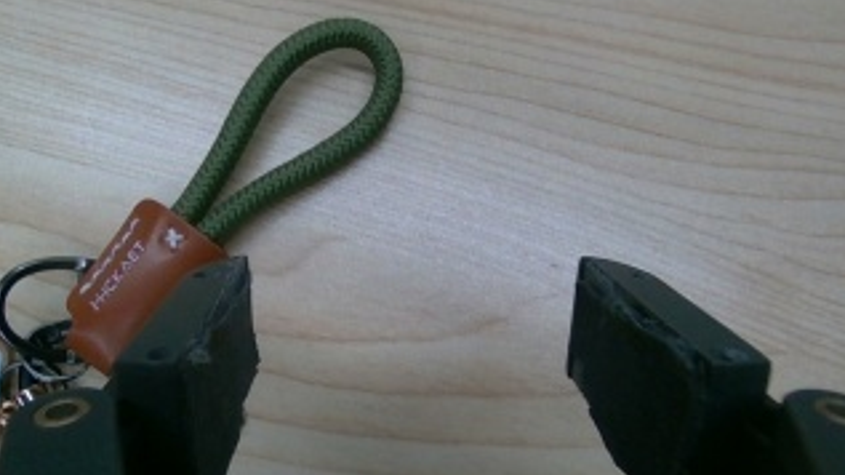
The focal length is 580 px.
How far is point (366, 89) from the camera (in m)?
0.15
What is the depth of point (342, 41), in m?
0.14
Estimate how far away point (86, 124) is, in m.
0.15
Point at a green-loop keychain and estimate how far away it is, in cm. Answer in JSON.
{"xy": [166, 244], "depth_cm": 13.2}
